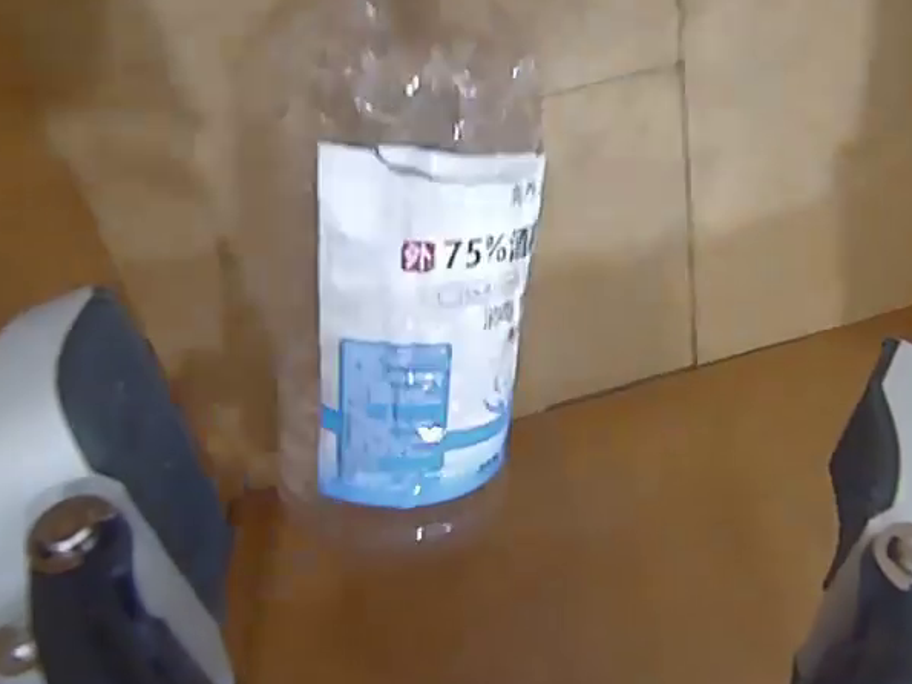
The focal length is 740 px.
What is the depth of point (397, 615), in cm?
20.3
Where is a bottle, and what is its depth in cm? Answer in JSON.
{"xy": [411, 161], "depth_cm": 15.1}
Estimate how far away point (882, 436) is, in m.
0.108
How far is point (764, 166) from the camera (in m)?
0.242
